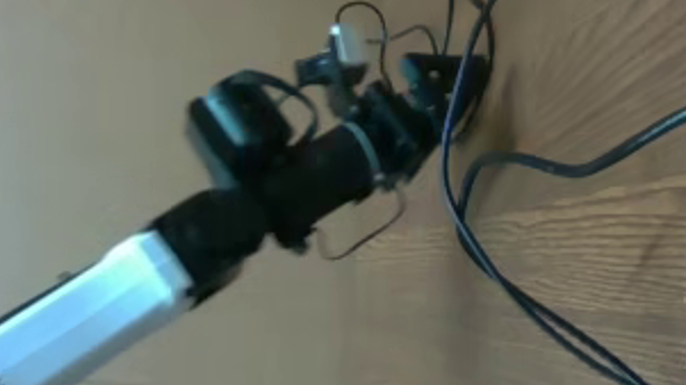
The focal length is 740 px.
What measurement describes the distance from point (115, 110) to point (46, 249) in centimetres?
19.7

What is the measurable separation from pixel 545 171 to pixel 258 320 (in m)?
0.567

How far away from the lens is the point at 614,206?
0.431 metres

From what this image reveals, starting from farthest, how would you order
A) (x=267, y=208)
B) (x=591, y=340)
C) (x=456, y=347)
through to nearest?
(x=456, y=347) > (x=267, y=208) > (x=591, y=340)

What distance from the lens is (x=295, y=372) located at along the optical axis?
0.995m

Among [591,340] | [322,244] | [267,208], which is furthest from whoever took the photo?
[322,244]

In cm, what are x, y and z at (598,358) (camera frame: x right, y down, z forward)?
(15.0, 9.8, 42.9)

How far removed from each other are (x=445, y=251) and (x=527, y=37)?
0.219 meters

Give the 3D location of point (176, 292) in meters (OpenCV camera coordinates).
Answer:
(-0.108, 0.065, 0.493)

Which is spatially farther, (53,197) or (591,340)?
(53,197)

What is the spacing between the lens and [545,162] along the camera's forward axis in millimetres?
518

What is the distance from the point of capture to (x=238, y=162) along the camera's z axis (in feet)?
1.785

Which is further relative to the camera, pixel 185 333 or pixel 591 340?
pixel 185 333

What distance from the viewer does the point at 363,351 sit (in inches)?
36.53

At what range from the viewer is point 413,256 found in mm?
786

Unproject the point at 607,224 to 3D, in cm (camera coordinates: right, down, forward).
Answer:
(15.9, 1.9, 43.7)

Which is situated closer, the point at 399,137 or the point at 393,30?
the point at 399,137

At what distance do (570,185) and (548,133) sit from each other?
0.057 m

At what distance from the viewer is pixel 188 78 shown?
1.022m

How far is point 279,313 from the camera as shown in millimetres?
1000

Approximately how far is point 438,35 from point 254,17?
0.344 m

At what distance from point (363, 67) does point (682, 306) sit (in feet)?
1.051

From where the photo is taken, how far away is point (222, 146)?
0.547 meters
